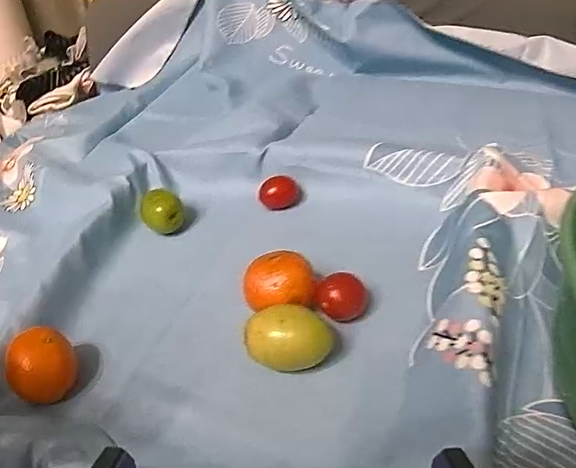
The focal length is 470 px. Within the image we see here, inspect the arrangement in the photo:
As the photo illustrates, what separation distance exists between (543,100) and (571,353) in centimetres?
40.7

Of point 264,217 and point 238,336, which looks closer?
point 238,336

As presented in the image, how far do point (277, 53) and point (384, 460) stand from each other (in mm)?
548

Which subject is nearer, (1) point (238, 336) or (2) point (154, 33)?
(1) point (238, 336)

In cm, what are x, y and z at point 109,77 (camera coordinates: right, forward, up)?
(-28.4, 69.7, 26.8)

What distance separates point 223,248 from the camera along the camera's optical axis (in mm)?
331

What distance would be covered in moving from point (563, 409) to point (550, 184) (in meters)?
0.20

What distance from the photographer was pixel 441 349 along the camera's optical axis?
20.9cm

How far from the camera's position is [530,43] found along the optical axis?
49.1 centimetres

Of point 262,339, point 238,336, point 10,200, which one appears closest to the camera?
point 262,339

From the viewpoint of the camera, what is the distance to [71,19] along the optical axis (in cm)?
115.4

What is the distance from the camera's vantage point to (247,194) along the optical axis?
37.9 centimetres

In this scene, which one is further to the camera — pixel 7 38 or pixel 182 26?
pixel 7 38

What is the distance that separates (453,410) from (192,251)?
0.22m

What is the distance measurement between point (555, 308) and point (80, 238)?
32.4 centimetres

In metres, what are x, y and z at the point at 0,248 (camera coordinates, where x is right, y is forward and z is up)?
(-0.272, 0.384, 0.000)

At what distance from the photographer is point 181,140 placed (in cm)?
47.5

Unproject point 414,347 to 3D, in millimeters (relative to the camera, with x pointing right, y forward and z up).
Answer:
(68, 238, -59)

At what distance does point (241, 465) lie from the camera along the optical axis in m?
0.20

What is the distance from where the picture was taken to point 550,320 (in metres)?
0.24

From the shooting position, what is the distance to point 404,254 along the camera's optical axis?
0.989 feet

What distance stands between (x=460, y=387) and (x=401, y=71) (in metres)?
0.48

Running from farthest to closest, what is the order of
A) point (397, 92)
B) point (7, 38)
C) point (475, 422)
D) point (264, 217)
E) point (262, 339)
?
point (7, 38) → point (397, 92) → point (264, 217) → point (262, 339) → point (475, 422)
